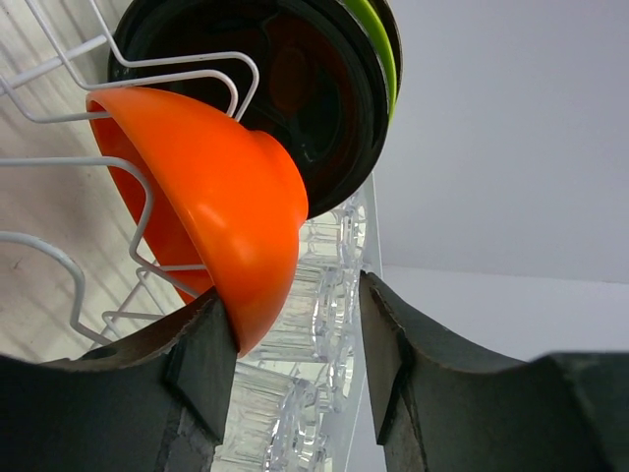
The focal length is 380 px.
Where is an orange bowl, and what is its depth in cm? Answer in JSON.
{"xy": [230, 206], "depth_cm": 10.6}
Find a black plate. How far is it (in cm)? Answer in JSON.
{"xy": [321, 110], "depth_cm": 19.2}
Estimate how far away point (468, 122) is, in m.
0.62
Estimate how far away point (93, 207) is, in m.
0.20
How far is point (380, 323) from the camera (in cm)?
10.4
